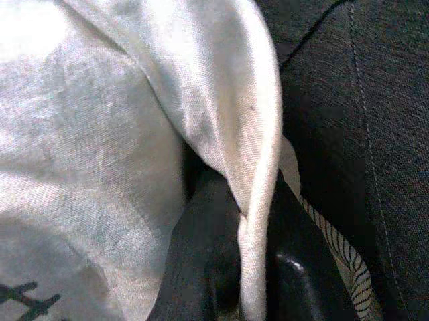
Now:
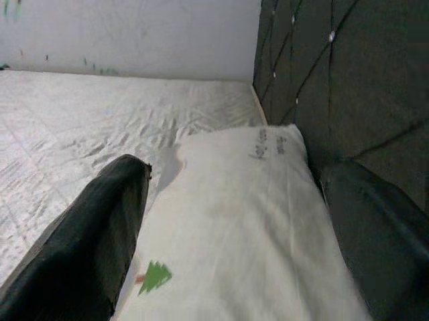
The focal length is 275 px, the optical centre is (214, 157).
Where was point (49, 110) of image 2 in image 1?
out of view
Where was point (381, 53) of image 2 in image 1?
out of view
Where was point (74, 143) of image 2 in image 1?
out of view
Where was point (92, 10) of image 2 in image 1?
out of view
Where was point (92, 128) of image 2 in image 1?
out of view
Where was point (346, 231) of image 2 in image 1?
on the gripper
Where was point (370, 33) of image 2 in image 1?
out of view
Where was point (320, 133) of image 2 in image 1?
out of view
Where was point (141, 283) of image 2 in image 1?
out of view
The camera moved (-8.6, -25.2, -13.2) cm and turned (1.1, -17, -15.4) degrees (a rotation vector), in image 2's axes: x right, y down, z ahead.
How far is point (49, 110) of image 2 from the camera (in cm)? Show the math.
Same point in image 1: out of view, so can't triangulate
Depth by eye ≈ 100.5 cm
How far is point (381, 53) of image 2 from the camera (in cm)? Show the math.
Same point in image 1: out of view, so can't triangulate
Depth by eye ≈ 36.9 cm
